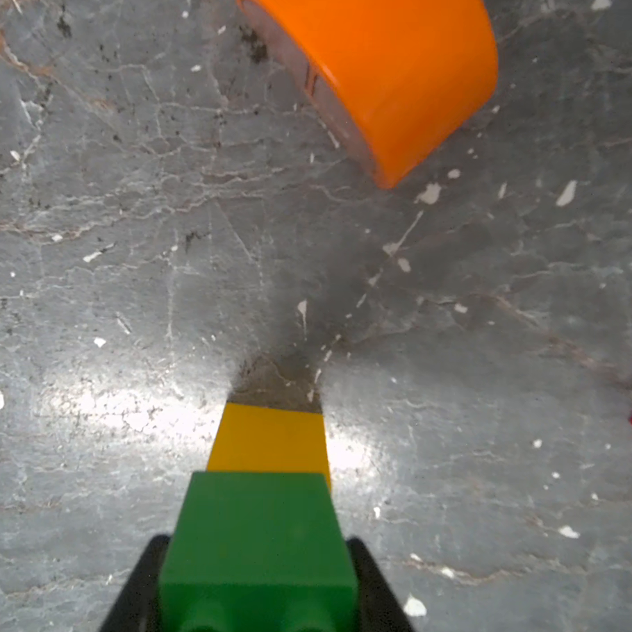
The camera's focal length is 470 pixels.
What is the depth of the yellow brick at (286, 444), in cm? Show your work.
Physical span: about 3.2 cm
Endpoints: (216, 434), (327, 451)
Span in pixels = sqrt((327 - 216)^2 + (451 - 434)^2) = 112 px
Depth = focal length * physical span / span in pixels = 470 * 3.2 / 112 = 13.4 cm
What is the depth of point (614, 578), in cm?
15.3
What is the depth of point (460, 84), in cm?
10.1
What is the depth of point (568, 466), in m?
0.147
